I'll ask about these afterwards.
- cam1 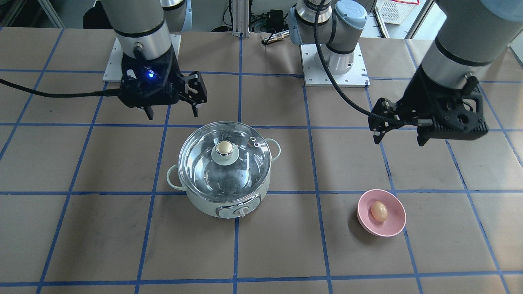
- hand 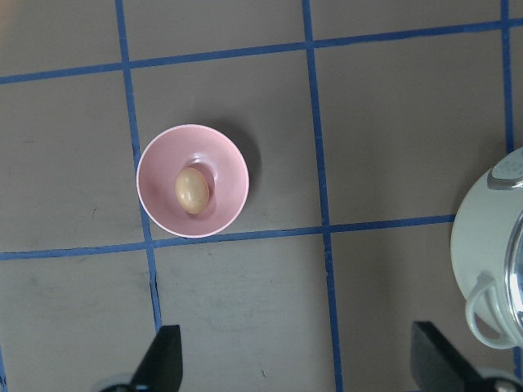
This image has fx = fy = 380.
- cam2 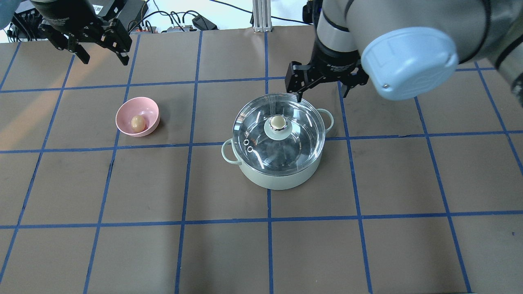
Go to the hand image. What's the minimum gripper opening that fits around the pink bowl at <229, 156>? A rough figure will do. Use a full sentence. The physical width of the pink bowl at <229, 156> comes out to 14 centimeters.
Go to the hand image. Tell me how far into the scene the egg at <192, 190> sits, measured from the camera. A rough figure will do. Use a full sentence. The egg at <192, 190> lies at roughly 47 centimeters from the camera.
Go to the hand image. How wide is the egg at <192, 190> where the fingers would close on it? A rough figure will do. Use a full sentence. Side to side, the width of the egg at <192, 190> is about 4 centimeters.
